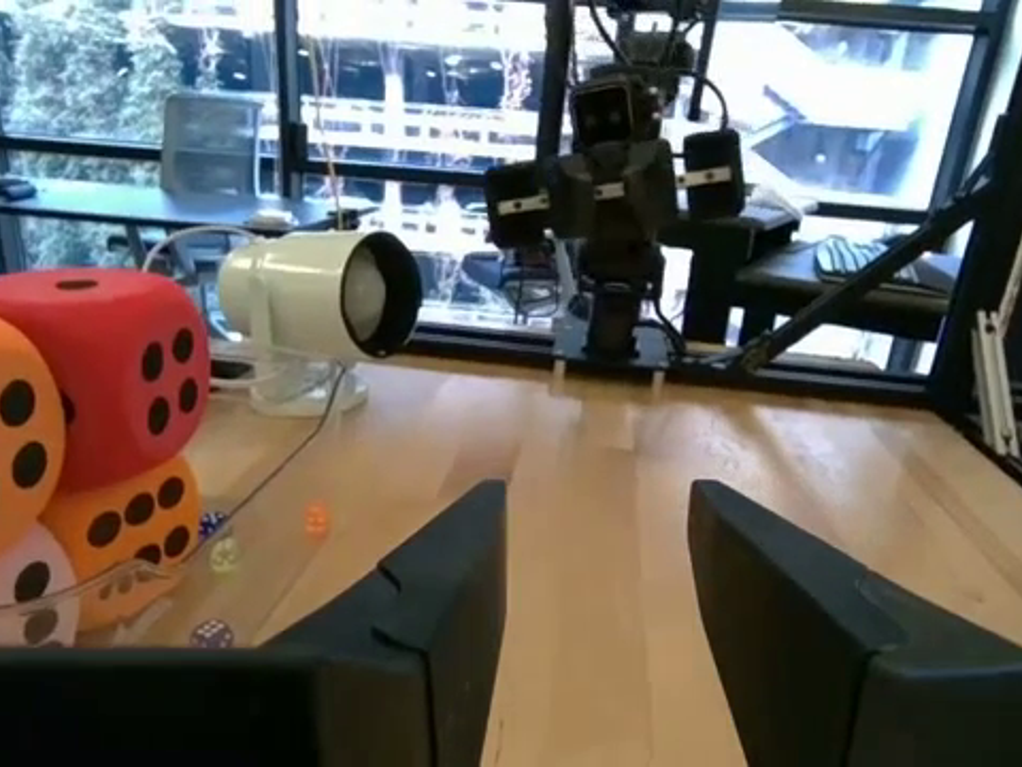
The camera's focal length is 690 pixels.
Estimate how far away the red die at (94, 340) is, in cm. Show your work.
True span ≈ 10.1 cm
Opposite edges: (53, 271), (164, 458)
Apparent span = √((164 - 53)² + (458 - 271)²) = 217 px
Depth = focal length × true span / apparent span = 690 × 10.1 / 217 = 32.1 cm
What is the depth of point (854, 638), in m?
0.061
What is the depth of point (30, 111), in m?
2.385
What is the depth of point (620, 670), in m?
0.315
